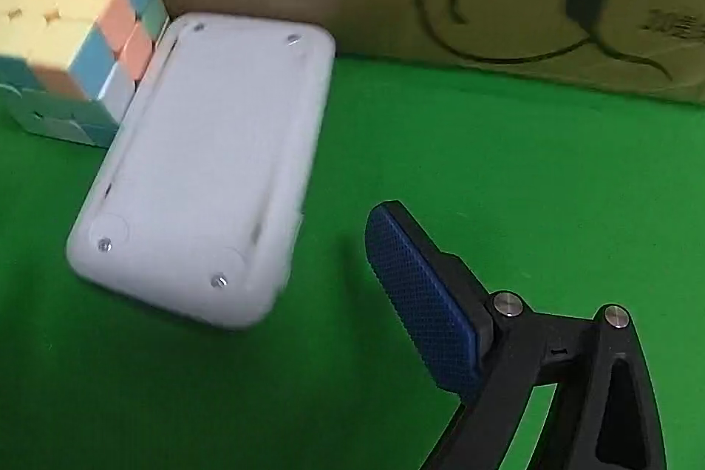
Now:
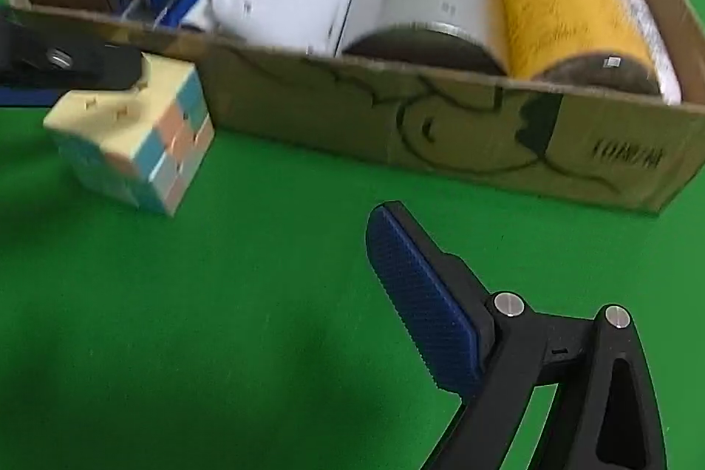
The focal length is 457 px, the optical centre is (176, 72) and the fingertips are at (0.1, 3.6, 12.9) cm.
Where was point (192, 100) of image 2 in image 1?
out of view
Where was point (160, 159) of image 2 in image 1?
[110, 73]
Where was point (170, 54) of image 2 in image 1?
out of view
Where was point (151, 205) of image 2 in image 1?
[104, 135]
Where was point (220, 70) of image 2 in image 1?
out of view
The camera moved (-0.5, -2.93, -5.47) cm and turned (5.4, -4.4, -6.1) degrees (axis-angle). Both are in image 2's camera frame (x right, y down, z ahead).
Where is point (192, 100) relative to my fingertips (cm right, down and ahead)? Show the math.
Match in image 1: out of view, so can't triangulate
Depth ~ 21.3 cm
Right of the camera = (x - centre x) * depth / focal length = (192 - 176) * 21.3 / 457 = 0.7 cm
Down from the camera = (y - centre y) * depth / focal length = (100 - 72) * 21.3 / 457 = 1.3 cm
Offset = (right, down, depth) - fingertips = (0.7, 1.3, 21.3) - (0.1, 3.6, 12.9) = (0.6, -2.3, 8.4) cm
Between the fingers? no
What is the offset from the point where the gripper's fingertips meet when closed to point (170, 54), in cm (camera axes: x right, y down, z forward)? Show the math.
Match in image 1: out of view, so can't triangulate
Depth ~ 21.6 cm
Right of the camera = (x - centre x) * depth / focal length = (170 - 176) * 21.6 / 457 = -0.3 cm
Down from the camera = (y - centre y) * depth / focal length = (54 - 72) * 21.6 / 457 = -0.9 cm
Offset = (right, down, depth) - fingertips = (-0.3, -0.9, 21.6) - (0.1, 3.6, 12.9) = (-0.4, -4.5, 8.7) cm
Between the fingers? no
